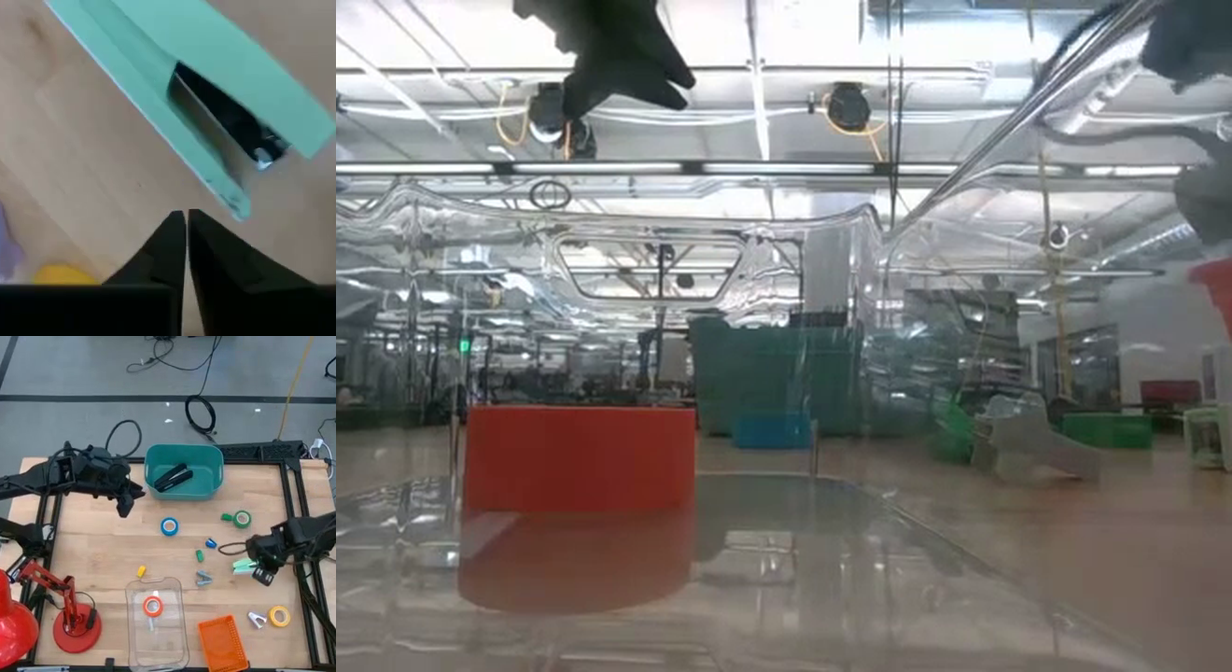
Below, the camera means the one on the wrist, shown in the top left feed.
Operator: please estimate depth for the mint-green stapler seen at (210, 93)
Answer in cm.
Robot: The depth is 12.2 cm.
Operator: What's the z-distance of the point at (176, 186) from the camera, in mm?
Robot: I'd say 166 mm.
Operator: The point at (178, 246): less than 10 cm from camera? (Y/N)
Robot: Y.
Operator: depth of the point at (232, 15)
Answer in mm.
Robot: It's about 130 mm away.
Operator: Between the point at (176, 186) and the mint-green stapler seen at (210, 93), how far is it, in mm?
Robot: They're about 61 mm apart.
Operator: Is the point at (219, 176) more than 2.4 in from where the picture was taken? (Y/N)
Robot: Y.
